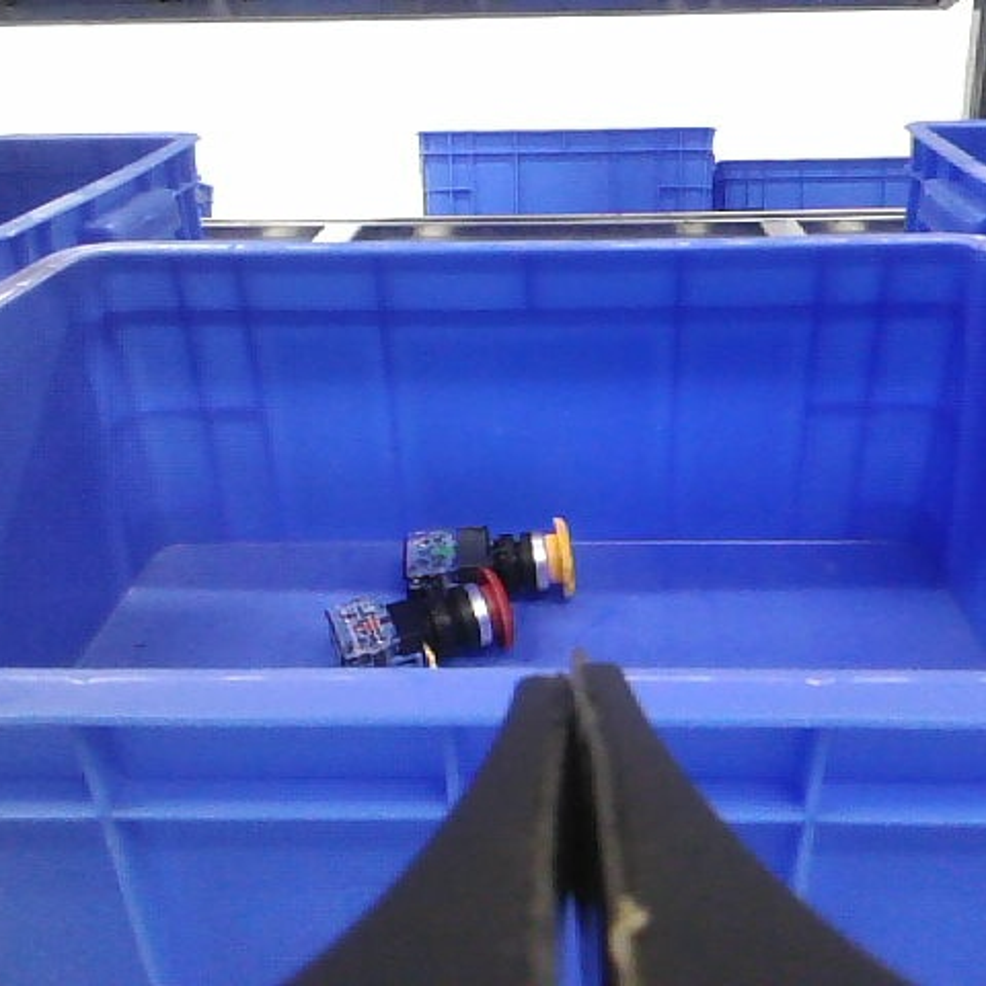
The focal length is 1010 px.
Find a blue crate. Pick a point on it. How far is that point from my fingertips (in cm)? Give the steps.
Where the fingertips would meet: at (578, 747), depth ~ 11.7 cm
Blue crate: at (491, 173), depth ~ 149.9 cm
Ahead = object depth - fingertip depth = 149.9 - 11.7 = 138.2 cm
Right of the fingertips ~ -9.2 cm
Down from the fingertips ~ -47.0 cm
Distance = sqrt(ahead**2 + right**2 + down**2) = sqrt(138.2**2 + (-9.2)**2 + (-47.0)**2) = 146.3 cm
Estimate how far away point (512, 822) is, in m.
0.081
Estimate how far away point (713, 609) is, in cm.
48.4
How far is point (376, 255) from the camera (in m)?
0.464
